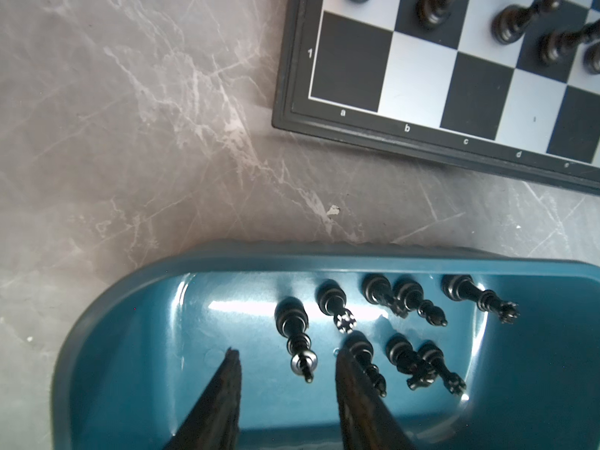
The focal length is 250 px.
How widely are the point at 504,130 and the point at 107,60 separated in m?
0.209

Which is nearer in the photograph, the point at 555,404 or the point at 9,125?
the point at 9,125

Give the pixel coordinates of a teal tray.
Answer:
(327, 253)

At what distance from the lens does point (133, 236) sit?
13.4 cm

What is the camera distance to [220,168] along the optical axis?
136mm

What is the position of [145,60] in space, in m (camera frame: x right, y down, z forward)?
(-0.076, -0.076, 0.120)

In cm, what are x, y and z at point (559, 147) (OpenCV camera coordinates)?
(15.0, -4.2, 15.2)

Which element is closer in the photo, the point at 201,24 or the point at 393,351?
the point at 201,24

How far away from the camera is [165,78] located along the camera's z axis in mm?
123

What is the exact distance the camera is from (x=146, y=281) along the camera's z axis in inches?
2.99

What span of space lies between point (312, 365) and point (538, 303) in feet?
0.458

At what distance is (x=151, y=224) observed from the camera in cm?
13.5

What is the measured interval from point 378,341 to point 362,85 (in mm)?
148

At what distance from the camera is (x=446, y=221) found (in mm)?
171

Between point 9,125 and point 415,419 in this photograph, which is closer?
point 9,125

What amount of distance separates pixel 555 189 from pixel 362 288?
0.502 ft

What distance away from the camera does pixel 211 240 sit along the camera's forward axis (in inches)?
5.59

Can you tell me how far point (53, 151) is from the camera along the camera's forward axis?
0.119 metres
